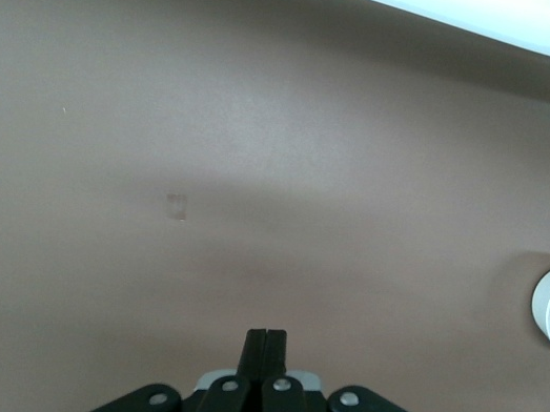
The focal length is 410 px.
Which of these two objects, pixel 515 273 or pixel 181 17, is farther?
pixel 515 273

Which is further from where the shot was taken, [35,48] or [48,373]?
[48,373]

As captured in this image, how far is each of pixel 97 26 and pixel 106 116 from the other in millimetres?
97

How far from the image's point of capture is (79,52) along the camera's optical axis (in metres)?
0.449

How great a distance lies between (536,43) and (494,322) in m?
0.345

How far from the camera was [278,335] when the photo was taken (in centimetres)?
15.8

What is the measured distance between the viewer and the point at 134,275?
0.479 m

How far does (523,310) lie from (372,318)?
0.194 metres

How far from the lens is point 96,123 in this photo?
458 millimetres

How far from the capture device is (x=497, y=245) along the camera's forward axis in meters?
0.490

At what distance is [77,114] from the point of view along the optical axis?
17.97 inches

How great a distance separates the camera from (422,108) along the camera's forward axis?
468mm

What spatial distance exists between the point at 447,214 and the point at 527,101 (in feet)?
0.543

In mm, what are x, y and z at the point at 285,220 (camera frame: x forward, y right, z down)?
(478, 13, 17)

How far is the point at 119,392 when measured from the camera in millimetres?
495

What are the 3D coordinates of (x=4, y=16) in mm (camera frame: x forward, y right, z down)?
(442, -290, -204)

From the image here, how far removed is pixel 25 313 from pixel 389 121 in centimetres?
47.7

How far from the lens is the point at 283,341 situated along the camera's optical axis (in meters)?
0.163

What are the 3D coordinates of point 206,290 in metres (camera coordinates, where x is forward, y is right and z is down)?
(0.484, -0.080, 0.099)

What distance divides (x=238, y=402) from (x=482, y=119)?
0.469 meters
